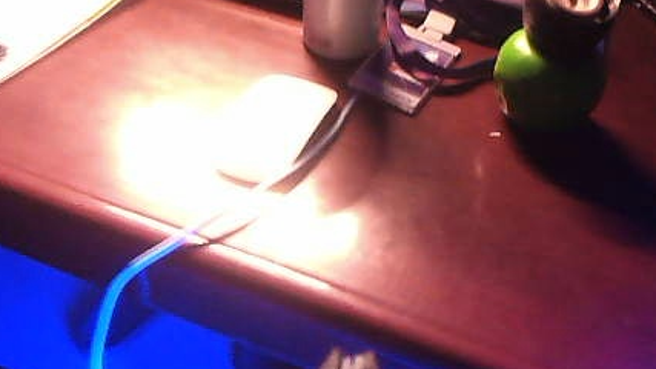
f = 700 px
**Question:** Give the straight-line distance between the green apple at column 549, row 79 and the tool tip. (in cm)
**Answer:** 40.9 centimetres

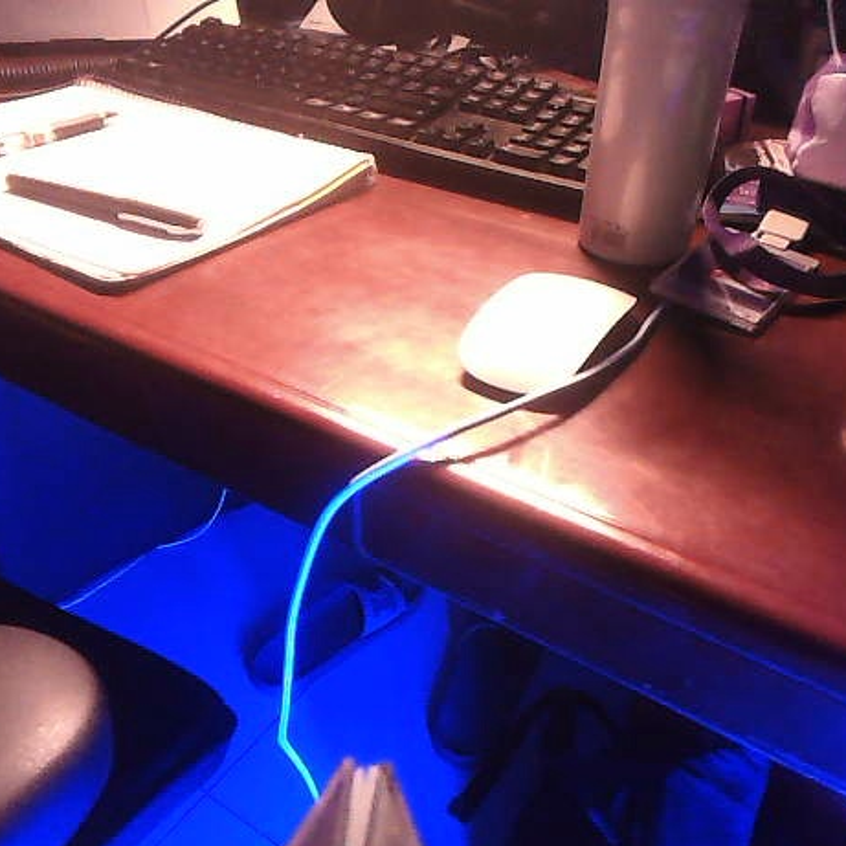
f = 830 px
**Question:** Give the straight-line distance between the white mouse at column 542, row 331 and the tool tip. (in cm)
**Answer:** 30.3 centimetres

